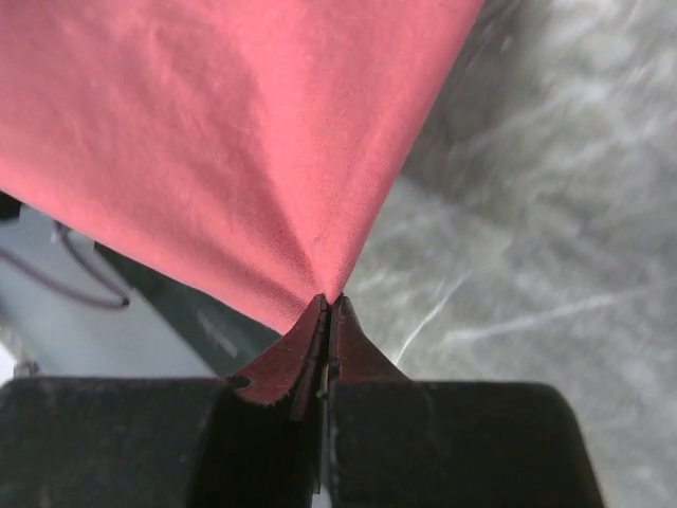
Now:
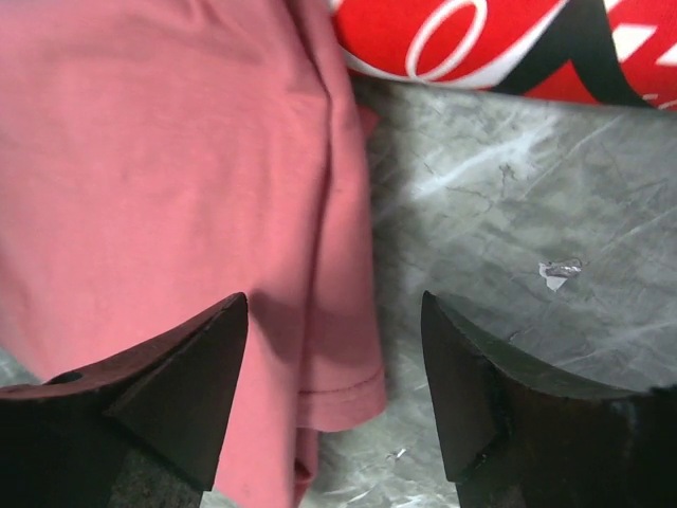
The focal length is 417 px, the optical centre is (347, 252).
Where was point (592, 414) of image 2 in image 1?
on the gripper
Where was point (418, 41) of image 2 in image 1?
out of view
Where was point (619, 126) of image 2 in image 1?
out of view
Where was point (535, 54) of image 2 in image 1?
out of view
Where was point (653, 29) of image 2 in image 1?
out of view
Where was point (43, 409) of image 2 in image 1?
on the gripper
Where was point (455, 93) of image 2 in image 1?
out of view
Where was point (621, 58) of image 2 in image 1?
out of view
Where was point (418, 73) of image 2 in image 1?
out of view
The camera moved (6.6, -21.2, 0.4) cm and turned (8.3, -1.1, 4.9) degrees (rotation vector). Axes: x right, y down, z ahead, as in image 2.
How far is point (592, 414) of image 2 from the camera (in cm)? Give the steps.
In image 1: it moves with the camera, so can't triangulate
Depth ≈ 4.5 cm
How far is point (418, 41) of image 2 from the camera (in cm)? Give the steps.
In image 1: out of view, so can't triangulate
Depth ≈ 10.3 cm
